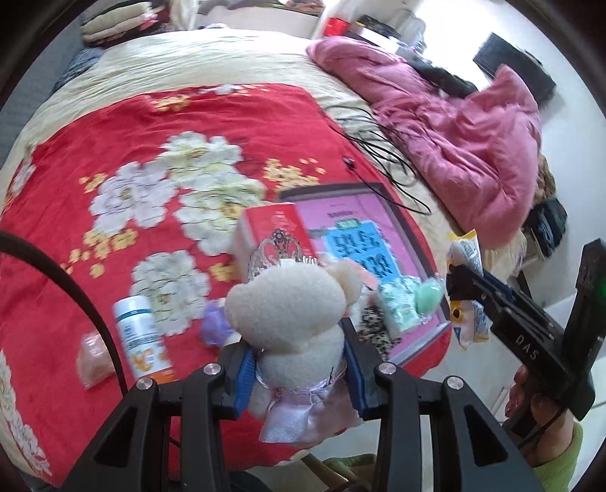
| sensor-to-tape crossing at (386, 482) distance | Not in frame |
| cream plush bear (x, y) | (295, 314) |
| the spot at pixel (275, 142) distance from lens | 0.430 m |
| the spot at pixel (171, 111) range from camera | 0.378 m |
